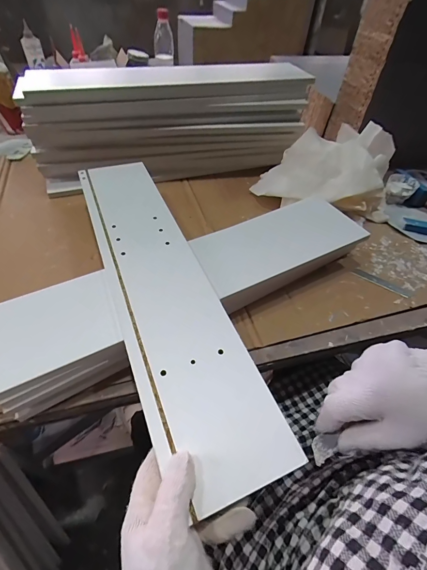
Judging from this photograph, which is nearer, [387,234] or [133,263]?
[133,263]

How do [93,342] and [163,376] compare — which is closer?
[163,376]

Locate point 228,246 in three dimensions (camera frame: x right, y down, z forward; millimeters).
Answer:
(23, -58, 459)

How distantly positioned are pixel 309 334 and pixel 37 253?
465mm

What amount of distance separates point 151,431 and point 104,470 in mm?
939

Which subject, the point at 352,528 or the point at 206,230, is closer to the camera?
the point at 352,528

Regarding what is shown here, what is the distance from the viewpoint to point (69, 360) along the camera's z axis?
326mm

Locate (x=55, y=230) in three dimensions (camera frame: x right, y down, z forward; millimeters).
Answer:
(-292, -101, 556)

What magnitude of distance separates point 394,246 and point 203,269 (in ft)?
1.315

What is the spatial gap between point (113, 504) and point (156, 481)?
3.072 feet

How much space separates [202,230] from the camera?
577 millimetres

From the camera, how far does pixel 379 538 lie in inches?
6.79

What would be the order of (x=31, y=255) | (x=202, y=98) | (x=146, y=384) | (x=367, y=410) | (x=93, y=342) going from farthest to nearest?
(x=202, y=98) → (x=31, y=255) → (x=93, y=342) → (x=146, y=384) → (x=367, y=410)

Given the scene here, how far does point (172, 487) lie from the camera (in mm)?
224

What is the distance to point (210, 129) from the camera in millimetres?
622

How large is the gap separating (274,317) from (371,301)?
0.167 m

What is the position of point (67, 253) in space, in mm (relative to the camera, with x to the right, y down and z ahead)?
(-248, -53, 509)

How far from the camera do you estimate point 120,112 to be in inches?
22.53

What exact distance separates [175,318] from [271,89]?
0.525m

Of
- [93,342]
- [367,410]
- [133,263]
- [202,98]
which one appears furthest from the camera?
[202,98]

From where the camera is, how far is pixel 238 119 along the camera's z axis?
0.616 m

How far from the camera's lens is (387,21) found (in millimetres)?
591

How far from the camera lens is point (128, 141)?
0.627 metres
